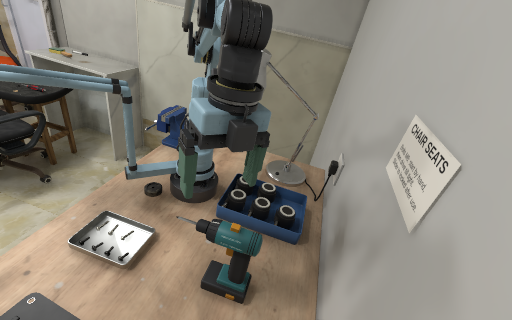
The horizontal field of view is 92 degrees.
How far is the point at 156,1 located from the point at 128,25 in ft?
1.15

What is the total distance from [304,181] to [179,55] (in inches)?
63.27

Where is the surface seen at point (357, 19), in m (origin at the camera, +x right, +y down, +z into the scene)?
(0.657, -0.909, 1.598)

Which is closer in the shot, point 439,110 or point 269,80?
point 439,110

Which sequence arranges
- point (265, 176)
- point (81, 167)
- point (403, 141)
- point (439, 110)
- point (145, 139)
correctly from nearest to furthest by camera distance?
point (439, 110), point (403, 141), point (265, 176), point (81, 167), point (145, 139)

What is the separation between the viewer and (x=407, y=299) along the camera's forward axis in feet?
0.87

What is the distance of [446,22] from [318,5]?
148.1 cm

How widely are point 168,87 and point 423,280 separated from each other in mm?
2284

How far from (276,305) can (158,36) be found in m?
2.12

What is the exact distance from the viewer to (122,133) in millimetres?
2255

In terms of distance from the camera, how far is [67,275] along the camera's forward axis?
0.53m

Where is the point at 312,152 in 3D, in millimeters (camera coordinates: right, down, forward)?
(483, -64, 2111)

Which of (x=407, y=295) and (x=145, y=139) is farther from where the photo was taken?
(x=145, y=139)

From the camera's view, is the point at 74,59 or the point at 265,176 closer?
the point at 265,176

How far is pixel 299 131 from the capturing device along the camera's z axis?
2054mm

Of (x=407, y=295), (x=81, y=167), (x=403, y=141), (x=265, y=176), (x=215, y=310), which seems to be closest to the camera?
(x=407, y=295)

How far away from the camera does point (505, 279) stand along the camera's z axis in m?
0.17

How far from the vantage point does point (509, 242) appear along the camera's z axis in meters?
0.17

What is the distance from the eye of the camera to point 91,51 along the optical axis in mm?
2239

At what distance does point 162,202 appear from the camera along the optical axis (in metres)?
0.77

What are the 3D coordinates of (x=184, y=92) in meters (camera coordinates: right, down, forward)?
(-0.627, -0.592, 2.165)

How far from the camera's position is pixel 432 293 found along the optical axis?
23.1 cm

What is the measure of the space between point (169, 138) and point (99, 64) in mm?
1495
